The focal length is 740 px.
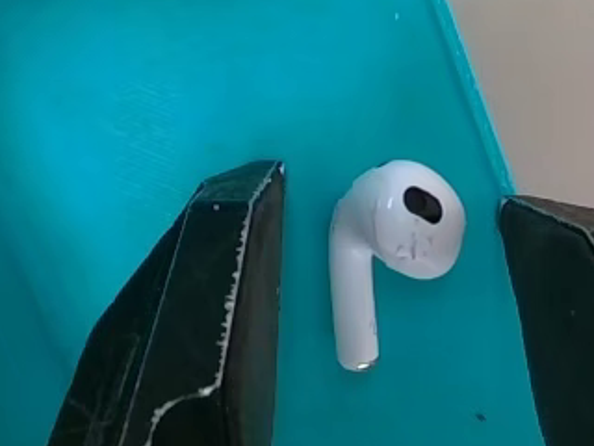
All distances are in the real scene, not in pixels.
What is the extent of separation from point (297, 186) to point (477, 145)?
0.029m

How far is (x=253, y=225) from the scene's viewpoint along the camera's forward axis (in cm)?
8.6

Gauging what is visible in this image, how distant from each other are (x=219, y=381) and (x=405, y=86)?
0.212 ft

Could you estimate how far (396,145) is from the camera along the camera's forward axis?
0.372 feet

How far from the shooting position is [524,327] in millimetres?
102

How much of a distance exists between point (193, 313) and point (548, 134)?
7.2 centimetres

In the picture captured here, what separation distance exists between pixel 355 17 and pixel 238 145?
0.027 meters

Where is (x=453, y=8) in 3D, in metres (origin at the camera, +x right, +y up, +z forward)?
(0.024, 0.033, 0.111)

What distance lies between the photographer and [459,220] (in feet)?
0.352

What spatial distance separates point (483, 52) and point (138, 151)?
0.056 metres

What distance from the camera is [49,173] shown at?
115 millimetres

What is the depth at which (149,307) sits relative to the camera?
72 mm

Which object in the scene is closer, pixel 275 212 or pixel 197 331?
pixel 197 331

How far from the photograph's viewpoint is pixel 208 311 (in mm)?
68

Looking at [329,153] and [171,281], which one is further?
[329,153]

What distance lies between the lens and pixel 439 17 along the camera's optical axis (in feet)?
0.364

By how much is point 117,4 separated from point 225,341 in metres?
0.065

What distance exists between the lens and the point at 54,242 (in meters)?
0.118

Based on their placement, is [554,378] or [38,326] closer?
[554,378]

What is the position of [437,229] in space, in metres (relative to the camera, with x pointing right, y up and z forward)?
(0.020, -0.001, 0.104)

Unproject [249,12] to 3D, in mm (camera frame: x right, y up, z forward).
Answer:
(-7, 32, 110)
